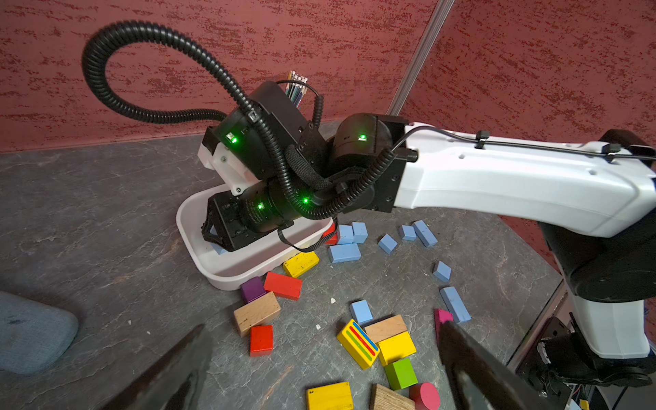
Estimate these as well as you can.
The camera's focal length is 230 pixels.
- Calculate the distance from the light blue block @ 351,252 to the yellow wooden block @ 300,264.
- 106 mm
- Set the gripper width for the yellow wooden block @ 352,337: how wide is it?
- 36 mm
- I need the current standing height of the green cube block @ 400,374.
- 31 mm
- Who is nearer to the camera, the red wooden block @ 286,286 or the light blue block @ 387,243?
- the red wooden block
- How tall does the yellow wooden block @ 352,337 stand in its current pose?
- 30 mm
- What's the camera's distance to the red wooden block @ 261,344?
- 307 mm
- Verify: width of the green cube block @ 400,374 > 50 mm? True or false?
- false
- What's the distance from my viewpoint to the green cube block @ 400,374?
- 327 mm
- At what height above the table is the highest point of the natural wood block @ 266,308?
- 30 mm
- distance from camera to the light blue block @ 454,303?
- 443 mm
